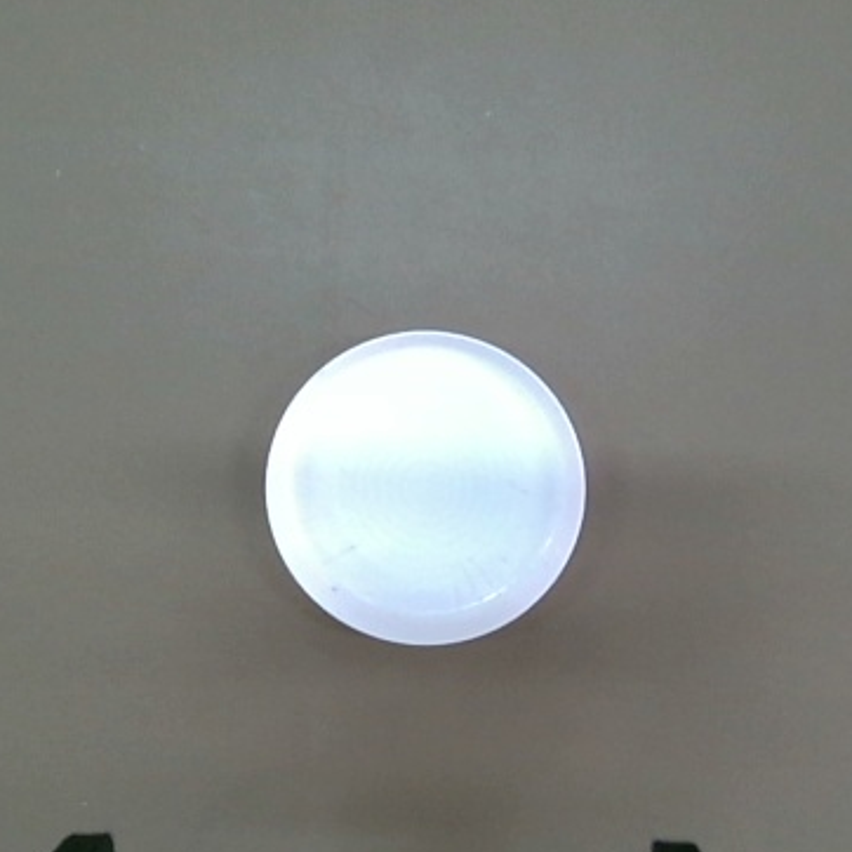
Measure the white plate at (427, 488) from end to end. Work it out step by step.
Actual size ≈ 18.5 cm
Edge pixels: (267, 488), (584, 488)
Apparent size = 584 - 267 = 317 px
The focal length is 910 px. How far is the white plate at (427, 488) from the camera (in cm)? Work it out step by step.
Distance from the camera = focal length * actual size / apparent size = 910 * 18.5 / 317 = 53.1 cm
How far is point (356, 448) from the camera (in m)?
0.537
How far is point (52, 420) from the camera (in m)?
0.536
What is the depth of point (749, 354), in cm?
53.0
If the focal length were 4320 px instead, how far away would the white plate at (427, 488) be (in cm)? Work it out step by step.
Distance from the camera = focal length * actual size / apparent size = 4320 * 18.5 / 317 = 252.1 cm
